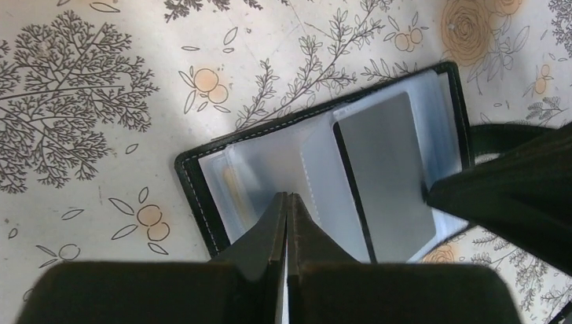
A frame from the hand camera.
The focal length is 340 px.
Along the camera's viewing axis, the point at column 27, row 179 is 125 millimetres out.
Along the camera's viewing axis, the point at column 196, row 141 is 146 millimetres out.
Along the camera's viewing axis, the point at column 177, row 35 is 138 millimetres out.
